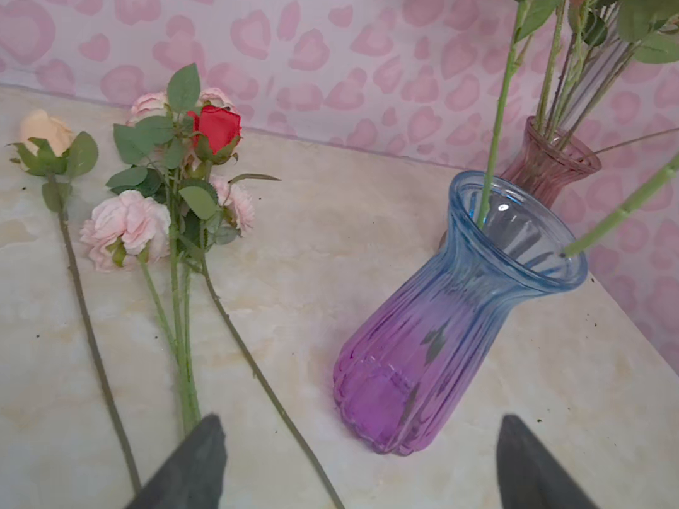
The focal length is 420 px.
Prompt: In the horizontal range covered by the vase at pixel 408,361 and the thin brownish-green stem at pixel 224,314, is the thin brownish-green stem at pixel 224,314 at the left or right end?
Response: left

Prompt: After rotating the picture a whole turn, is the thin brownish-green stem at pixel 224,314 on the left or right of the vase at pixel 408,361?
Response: left

